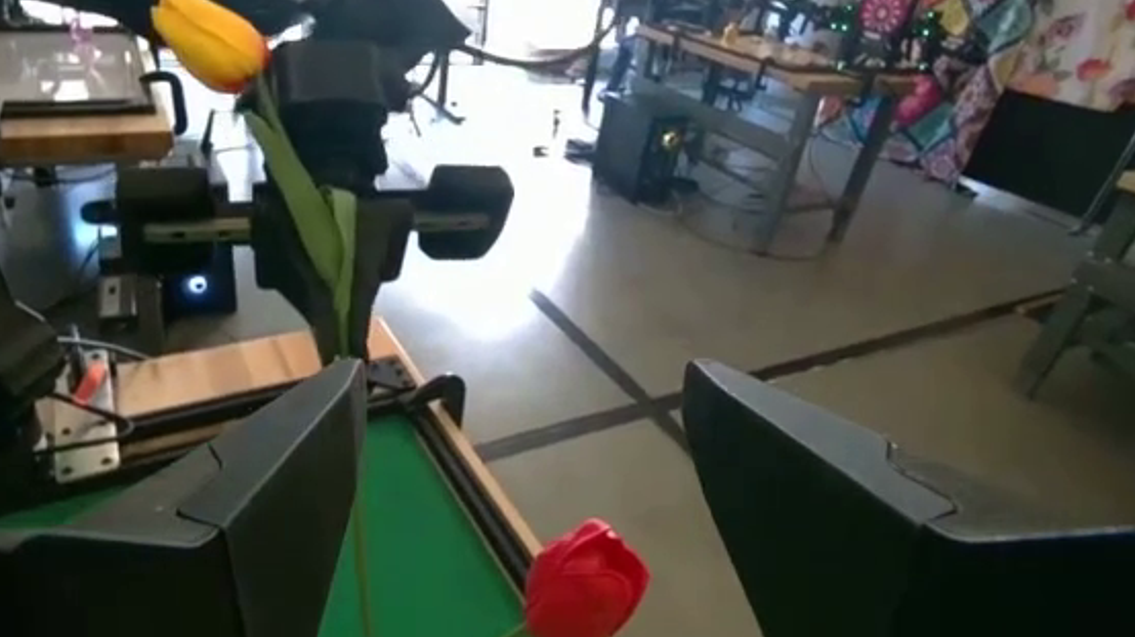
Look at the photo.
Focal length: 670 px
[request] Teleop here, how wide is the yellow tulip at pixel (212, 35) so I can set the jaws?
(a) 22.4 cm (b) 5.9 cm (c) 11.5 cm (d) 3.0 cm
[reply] (d) 3.0 cm
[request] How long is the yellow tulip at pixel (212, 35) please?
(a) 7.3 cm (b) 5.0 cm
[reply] (b) 5.0 cm
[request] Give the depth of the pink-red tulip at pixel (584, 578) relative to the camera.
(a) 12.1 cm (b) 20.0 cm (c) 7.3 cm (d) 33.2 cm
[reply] (b) 20.0 cm
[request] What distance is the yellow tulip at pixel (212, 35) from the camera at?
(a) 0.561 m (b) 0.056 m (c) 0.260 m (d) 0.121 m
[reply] (c) 0.260 m
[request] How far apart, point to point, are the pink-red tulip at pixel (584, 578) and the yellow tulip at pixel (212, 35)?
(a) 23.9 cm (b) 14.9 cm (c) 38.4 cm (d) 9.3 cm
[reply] (a) 23.9 cm
